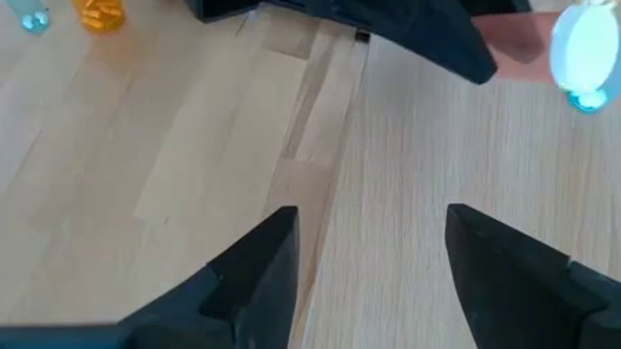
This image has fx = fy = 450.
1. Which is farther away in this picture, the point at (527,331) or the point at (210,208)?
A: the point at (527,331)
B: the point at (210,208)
B: the point at (210,208)
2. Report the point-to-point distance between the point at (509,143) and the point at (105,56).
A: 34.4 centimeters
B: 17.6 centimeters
A: 34.4 centimeters
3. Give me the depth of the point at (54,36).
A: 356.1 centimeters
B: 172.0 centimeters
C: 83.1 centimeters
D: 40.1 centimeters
D: 40.1 centimeters
